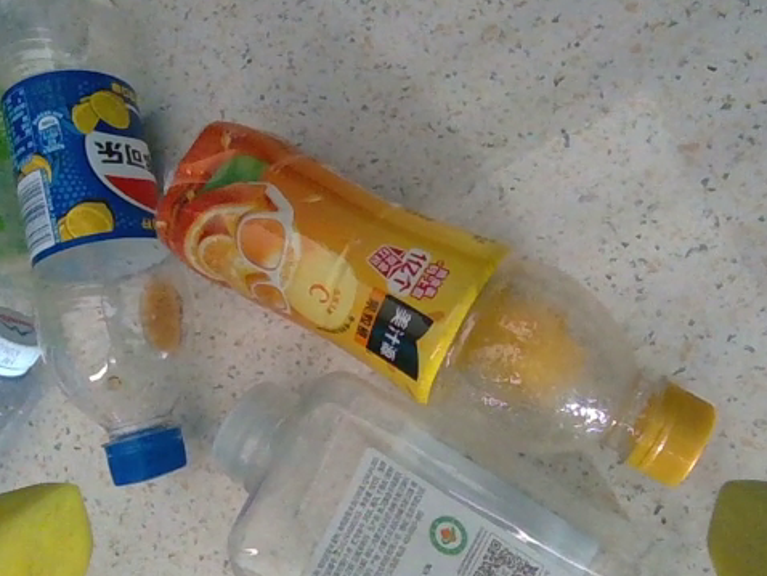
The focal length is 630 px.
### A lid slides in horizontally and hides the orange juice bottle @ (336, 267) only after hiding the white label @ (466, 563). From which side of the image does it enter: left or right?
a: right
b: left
a

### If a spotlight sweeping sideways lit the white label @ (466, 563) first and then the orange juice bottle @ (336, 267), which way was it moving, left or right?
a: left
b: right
a

